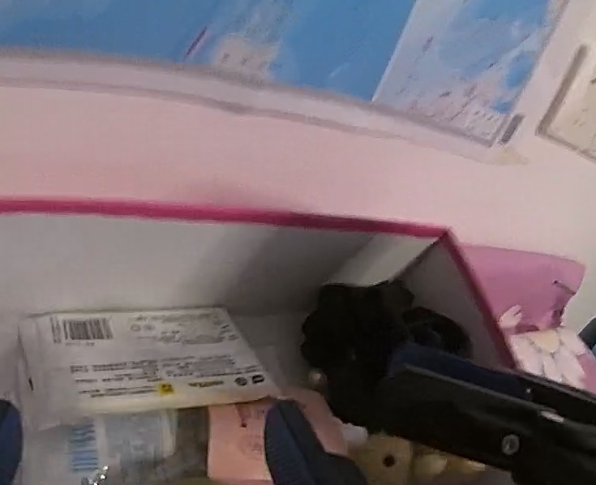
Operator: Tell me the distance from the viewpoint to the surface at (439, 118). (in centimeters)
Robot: The distance between the lens and the surface at (439, 118) is 32.8 cm.
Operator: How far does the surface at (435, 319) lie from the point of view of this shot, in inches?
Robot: The camera sees the surface at (435, 319) at a depth of 11.6 in.
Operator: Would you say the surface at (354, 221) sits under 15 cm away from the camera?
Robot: No
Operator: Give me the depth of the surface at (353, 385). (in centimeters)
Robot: From the viewpoint of this photo, the surface at (353, 385) is 26.9 cm away.
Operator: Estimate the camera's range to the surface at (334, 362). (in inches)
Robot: The surface at (334, 362) lies at roughly 11.3 in from the camera.
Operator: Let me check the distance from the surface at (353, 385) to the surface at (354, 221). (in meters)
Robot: The surface at (353, 385) and the surface at (354, 221) are 0.090 m apart.
